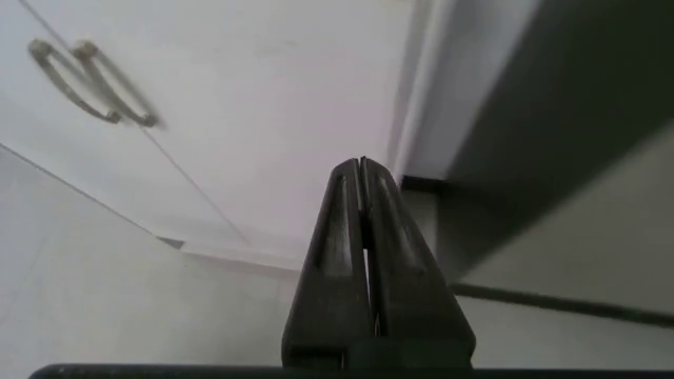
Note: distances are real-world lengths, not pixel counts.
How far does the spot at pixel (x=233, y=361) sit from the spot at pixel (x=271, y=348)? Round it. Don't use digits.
nine centimetres
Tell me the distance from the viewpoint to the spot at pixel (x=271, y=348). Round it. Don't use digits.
eighty-five centimetres
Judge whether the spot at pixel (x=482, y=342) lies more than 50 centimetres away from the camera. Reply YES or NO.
YES
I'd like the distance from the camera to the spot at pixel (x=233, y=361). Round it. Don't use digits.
eighty-three centimetres
